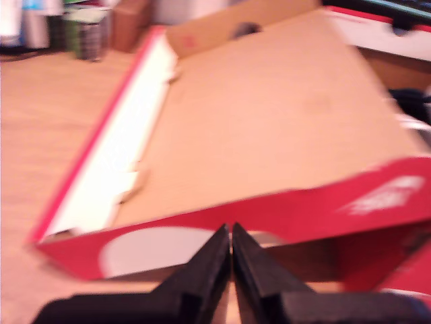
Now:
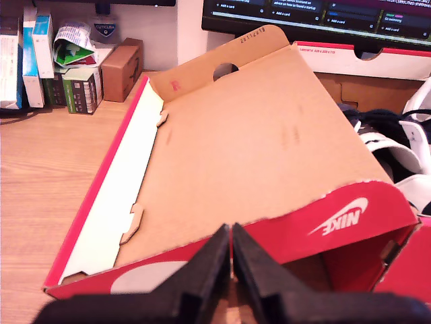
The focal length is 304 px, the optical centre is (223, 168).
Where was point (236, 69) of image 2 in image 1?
[259, 30]
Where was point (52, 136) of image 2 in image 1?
[52, 81]
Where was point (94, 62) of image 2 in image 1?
[106, 4]
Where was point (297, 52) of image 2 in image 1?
[327, 18]
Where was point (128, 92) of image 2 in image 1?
[138, 43]
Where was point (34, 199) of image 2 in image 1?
[28, 145]
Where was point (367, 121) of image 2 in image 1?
[400, 101]
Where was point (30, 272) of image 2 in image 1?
[18, 222]
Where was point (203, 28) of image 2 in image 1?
out of view
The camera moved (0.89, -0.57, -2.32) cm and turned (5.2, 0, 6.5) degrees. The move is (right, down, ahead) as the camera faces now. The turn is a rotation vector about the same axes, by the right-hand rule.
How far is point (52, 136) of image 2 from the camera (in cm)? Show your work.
In image 1: (52, 81)
Lens distortion: small
Without the rotation = (52, 81) rotated by (-5.2, 0, -6.5) degrees = (48, 129)
Disparity in y = 129 - 136 = -7 px, too small to triangulate
Depth ≈ 38.0 cm
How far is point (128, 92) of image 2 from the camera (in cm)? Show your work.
In image 1: (138, 43)
Lens distortion: small
Without the rotation = (138, 43) rotated by (-5.2, 0, -6.5) degrees = (129, 84)
Disparity in y = 84 - 92 = -8 px, too small to triangulate
Depth ≈ 49.8 cm
